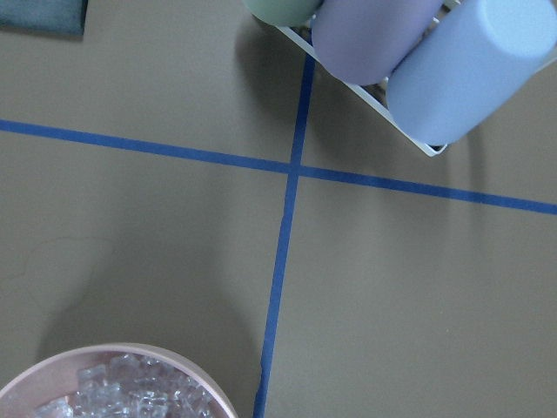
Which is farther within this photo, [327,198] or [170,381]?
[327,198]

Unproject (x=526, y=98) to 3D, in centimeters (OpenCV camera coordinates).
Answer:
(24.4, -10.8, 39.7)

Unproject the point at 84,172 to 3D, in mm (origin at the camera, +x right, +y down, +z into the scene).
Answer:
(-181, -32, 374)

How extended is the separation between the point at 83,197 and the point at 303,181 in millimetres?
205

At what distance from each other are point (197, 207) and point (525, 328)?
1.088 feet

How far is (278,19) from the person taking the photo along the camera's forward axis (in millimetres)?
327

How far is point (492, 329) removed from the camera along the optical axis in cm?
38.1

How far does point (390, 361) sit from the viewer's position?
1.231ft

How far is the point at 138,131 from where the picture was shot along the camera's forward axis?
0.38 meters

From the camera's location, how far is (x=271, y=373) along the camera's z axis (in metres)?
0.37

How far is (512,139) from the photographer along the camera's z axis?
1.293ft

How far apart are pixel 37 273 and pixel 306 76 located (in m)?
0.31

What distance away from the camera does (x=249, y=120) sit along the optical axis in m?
0.38

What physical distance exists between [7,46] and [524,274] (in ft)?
1.77

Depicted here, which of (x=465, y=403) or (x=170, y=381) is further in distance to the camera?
(x=465, y=403)

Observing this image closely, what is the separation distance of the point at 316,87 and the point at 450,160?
0.15 metres

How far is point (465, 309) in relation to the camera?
1.252 feet

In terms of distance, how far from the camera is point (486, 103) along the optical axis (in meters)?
0.27

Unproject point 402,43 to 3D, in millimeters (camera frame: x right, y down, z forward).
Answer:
(85, -114, 280)

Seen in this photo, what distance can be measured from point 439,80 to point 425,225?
15.6cm
